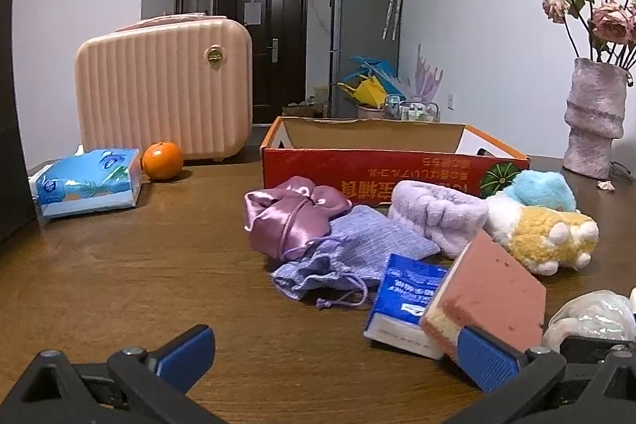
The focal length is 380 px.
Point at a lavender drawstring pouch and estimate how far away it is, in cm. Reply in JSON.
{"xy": [349, 260], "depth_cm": 30.7}
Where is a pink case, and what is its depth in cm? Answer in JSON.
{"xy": [174, 78], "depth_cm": 52.8}
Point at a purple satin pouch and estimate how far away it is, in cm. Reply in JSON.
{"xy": [292, 214], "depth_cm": 30.2}
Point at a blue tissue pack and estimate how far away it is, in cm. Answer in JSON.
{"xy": [103, 179], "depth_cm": 40.3}
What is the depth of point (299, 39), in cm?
438.8
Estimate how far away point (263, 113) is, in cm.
479.1
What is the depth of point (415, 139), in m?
0.64
